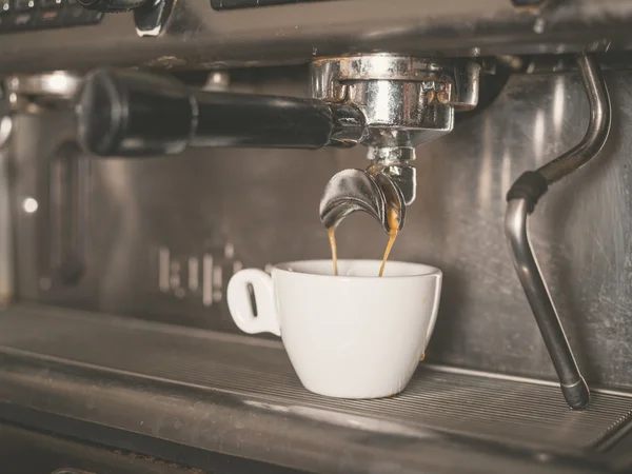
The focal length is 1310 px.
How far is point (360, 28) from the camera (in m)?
0.647
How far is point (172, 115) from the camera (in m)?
0.557
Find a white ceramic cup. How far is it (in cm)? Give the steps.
Position in the image: (343, 321)
Endpoints: (228, 300), (430, 334)
Size in pixels = sqrt((430 - 228)**2 + (334 - 300)**2) = 205 px
Real size ~ 10.7 cm
Depth = focal length * real size / size in pixels = 1310 * 10.7 / 205 = 68.4 cm
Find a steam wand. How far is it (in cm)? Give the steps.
Position in the image: (520, 234)
Endpoints: (568, 401), (577, 57)
Size in pixels = sqrt((577 - 568)**2 + (401 - 57)**2) = 344 px
Real size ~ 17.3 cm
Depth = focal length * real size / size in pixels = 1310 * 17.3 / 344 = 65.9 cm
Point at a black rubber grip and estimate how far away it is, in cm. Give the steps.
Position in the image: (189, 117)
Endpoints: (77, 111), (334, 125)
Size in pixels = sqrt((334 - 77)**2 + (125 - 111)**2) = 257 px
Real size ~ 11.0 cm
Depth = focal length * real size / size in pixels = 1310 * 11.0 / 257 = 56.1 cm
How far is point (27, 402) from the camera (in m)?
0.736
